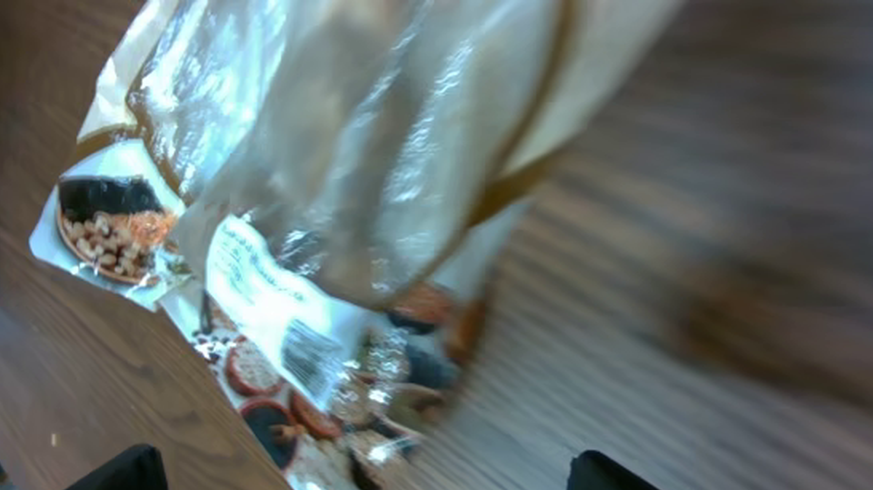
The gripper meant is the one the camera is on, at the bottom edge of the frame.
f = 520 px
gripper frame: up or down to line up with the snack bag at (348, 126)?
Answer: up
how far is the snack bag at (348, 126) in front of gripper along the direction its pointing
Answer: approx. 0.050 m
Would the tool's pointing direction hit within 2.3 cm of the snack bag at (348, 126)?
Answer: no
